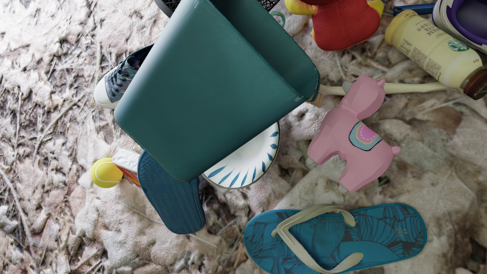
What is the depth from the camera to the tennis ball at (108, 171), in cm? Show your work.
Edge pixels: (90, 173), (123, 173)
Actual size across the view: about 7.1 cm
Apparent size = 123 - 90 = 33 px
Focal length: about 350 px
Distance from the camera = focal length * actual size / apparent size = 350 * 7.1 / 33 = 75.3 cm
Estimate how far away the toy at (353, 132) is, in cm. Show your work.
Edge pixels: (384, 81), (318, 164)
Actual size across the view: about 15.2 cm
Apparent size = sqrt((384 - 318)^2 + (164 - 81)^2) = 106 px
Distance from the camera = focal length * actual size / apparent size = 350 * 15.2 / 106 = 50.2 cm
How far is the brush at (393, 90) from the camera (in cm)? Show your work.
Edge pixels: (306, 102), (449, 87)
Actual size across the view: about 22.9 cm
Apparent size = sqrt((449 - 306)^2 + (102 - 87)^2) = 144 px
Distance from the camera = focal length * actual size / apparent size = 350 * 22.9 / 144 = 55.7 cm
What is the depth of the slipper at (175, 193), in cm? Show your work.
Edge pixels: (143, 150), (198, 231)
Actual size across the view: about 17.9 cm
Apparent size = sqrt((198 - 143)^2 + (231 - 150)^2) = 98 px
Distance from the camera = focal length * actual size / apparent size = 350 * 17.9 / 98 = 63.9 cm
